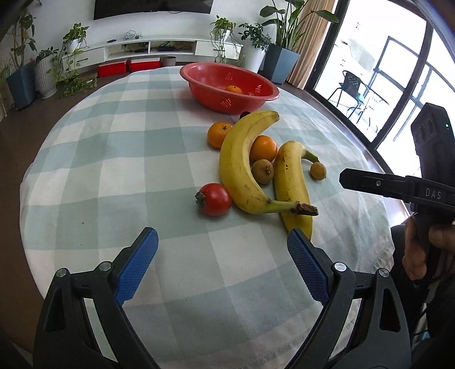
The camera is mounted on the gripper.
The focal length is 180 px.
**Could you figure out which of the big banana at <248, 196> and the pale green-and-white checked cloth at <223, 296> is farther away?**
the big banana

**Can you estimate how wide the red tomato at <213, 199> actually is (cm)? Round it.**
3 centimetres

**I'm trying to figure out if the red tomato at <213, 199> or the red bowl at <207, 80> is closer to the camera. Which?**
the red tomato

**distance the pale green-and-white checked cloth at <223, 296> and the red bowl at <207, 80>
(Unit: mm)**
411 millimetres

